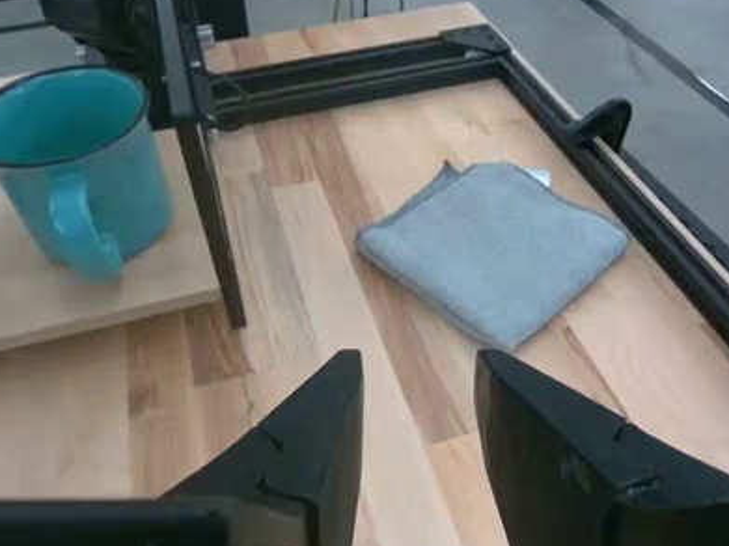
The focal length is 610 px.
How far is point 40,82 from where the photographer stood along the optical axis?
40.4cm

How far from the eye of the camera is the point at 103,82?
40.8cm

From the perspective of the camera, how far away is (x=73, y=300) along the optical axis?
1.312ft

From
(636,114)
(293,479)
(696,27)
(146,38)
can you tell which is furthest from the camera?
(696,27)

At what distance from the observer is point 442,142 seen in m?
0.579

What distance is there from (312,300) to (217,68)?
0.347m

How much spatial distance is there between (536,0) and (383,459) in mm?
2772

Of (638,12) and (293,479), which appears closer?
(293,479)

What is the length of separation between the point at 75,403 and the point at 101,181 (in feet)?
0.489

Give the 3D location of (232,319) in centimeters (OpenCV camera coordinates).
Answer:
(-9.4, 3.3, 43.1)

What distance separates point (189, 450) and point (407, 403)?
141mm

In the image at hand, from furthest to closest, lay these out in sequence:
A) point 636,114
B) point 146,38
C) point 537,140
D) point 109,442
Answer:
point 636,114, point 537,140, point 146,38, point 109,442

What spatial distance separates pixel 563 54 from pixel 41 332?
7.864ft

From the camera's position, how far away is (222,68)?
2.174ft

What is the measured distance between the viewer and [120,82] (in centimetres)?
40.2

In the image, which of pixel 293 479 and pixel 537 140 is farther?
pixel 537 140

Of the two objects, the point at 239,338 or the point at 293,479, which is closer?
the point at 293,479

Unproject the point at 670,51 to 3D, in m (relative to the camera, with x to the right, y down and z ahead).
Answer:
(1.206, -0.875, 2.365)

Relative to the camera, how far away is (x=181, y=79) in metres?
0.318

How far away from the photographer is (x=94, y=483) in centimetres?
36.2

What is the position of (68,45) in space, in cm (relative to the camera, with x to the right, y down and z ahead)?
(-125.1, -95.9, 251.0)

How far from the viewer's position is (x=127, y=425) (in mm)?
387

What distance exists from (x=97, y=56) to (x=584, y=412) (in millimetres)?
586
